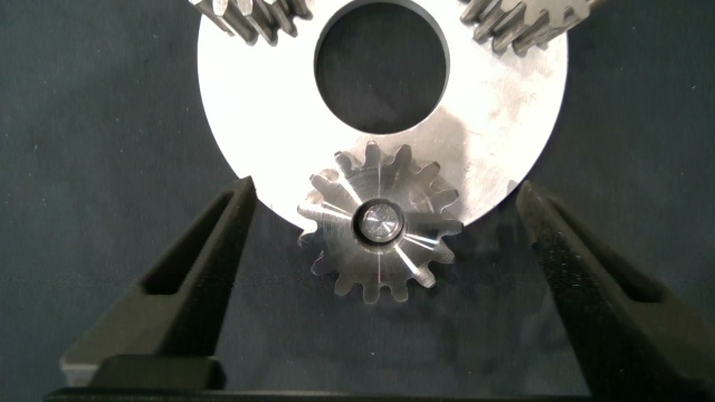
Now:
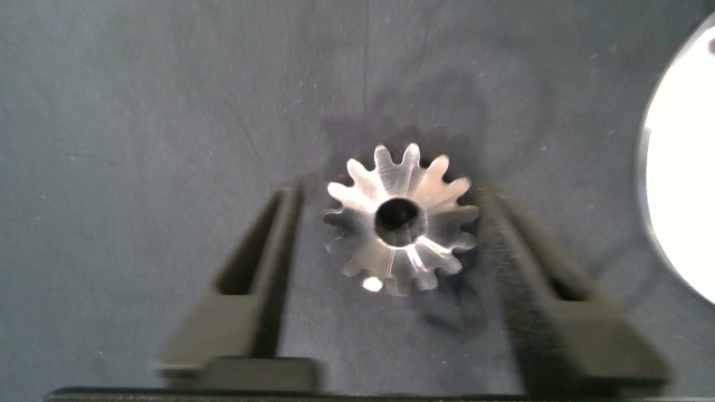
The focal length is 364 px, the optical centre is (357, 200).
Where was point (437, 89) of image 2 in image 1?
[23, 115]
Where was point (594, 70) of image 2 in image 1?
[151, 60]
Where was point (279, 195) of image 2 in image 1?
on the gripper
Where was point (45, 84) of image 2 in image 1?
out of view
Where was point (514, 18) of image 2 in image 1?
[64, 34]
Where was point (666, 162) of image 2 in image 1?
[228, 123]
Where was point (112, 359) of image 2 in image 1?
out of view
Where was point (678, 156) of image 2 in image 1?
[236, 115]
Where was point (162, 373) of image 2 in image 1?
on the gripper
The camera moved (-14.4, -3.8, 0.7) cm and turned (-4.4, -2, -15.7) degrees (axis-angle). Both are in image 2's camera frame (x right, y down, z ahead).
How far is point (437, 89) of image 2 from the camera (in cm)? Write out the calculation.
Same point in image 1: (23, 115)
Lens distortion: small
Without the rotation = (23, 115) rotated by (4.4, 2, 15.7) degrees = (75, 2)
Disparity in x = 75 − 437 = -362 px
Pixels from centre = 75 − 357 = -282 px
Depth = (focal length × move right − pixels from centre × move ahead) / disparity = (364 × (-14.4) − (-282) × 0.7) / (-362) = (-5241.6 − (-197.4)) / (-362) = -5044.2 / (-362) = 13.9 cm
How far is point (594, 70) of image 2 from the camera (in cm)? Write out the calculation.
Same point in image 1: (151, 60)
Lens distortion: small
Without the rotation = (151, 60) rotated by (4.4, 2, 15.7) degrees = (210, -21)
Disparity in x = 210 − 594 = -384 px
Pixels from centre = 210 − 357 = -147 px
Depth = (focal length × move right − pixels from centre × move ahead) / disparity = (364 × (-14.4) − (-147) × 0.7) / (-384) = (-5241.6 − (-102.9)) / (-384) = -5138.7 / (-384) = 13.4 cm
